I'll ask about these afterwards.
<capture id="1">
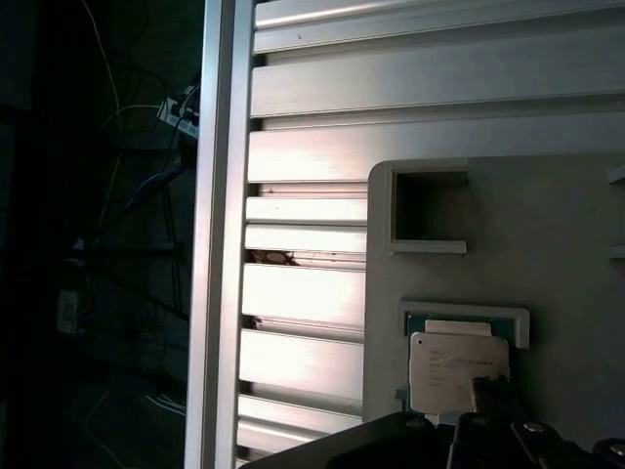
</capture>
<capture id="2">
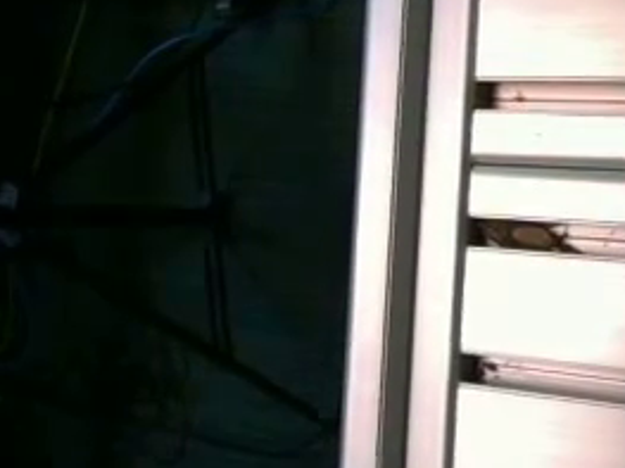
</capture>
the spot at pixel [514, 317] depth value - 26.0 cm
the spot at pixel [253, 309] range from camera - 121.9 cm
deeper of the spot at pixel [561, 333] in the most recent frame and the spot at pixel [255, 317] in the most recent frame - the spot at pixel [255, 317] in the most recent frame
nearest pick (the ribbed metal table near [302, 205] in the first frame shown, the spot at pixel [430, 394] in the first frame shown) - the spot at pixel [430, 394] in the first frame shown
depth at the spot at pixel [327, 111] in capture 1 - 20.2 cm
